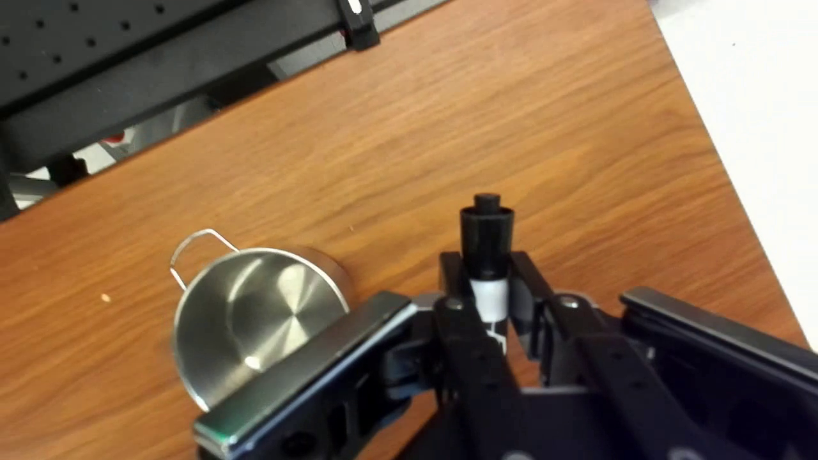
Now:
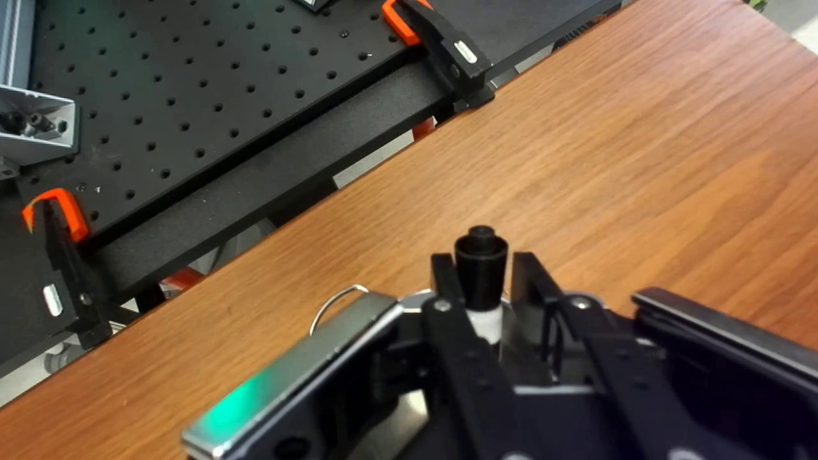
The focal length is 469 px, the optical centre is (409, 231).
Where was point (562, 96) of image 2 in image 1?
[440, 55]
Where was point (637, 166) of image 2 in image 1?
[484, 138]
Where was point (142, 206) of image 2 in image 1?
[35, 90]
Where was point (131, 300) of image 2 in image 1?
[42, 169]
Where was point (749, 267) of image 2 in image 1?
[539, 239]
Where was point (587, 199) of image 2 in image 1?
[435, 160]
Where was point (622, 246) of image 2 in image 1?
[451, 206]
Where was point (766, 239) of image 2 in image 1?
[560, 219]
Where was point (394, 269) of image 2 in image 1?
[264, 195]
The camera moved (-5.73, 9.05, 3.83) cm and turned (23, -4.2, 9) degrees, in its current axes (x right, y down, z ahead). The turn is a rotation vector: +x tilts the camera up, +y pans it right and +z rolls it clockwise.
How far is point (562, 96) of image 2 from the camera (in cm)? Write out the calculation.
Match in image 1: (440, 55)
Lens distortion: small
Without the rotation = (440, 55) rotated by (-23, 4.2, -9) degrees = (460, 245)
Disparity in y = 245 - 96 = 149 px
Pixels from centre = 245 - 231 = 14 px
Depth = (focal length * move down - pixels from centre * move ahead) / disparity = (469 * 9.05 - 14 * 3.83) / 149 = (4244.45 - 53.62) / 149 = 4190.83 / 149 = 28.1 cm
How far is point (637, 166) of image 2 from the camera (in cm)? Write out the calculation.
Match in image 1: (484, 138)
Lens distortion: small
Without the rotation = (484, 138) rotated by (-23, 4.2, -9) degrees = (519, 315)
Disparity in y = 315 - 166 = 149 px
Pixels from centre = 315 - 231 = 84 px
Depth = (focal length * move down - pixels from centre * move ahead) / disparity = (469 * 9.05 - 84 * 3.83) / 149 = (4244.45 - 321.72) / 149 = 3922.73 / 149 = 26.3 cm
